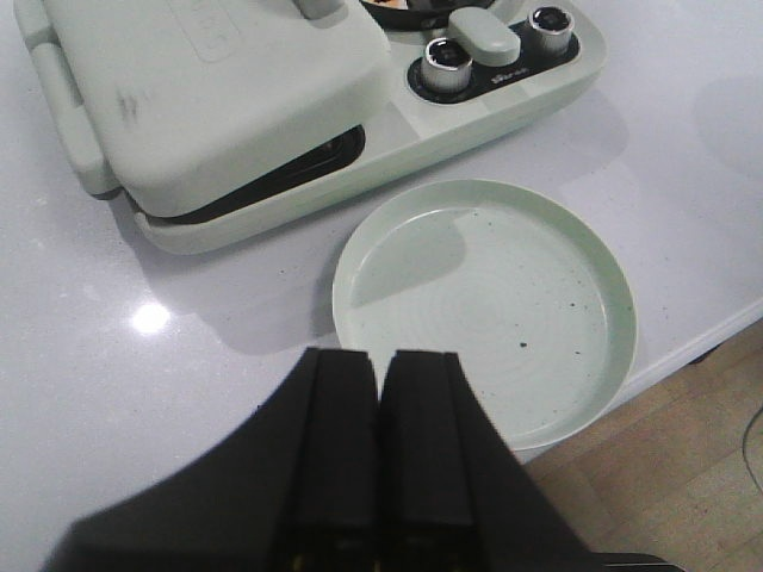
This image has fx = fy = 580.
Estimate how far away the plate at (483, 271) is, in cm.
34.8
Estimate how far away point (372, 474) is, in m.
0.080
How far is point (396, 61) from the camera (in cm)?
40.8
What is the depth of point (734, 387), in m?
1.200
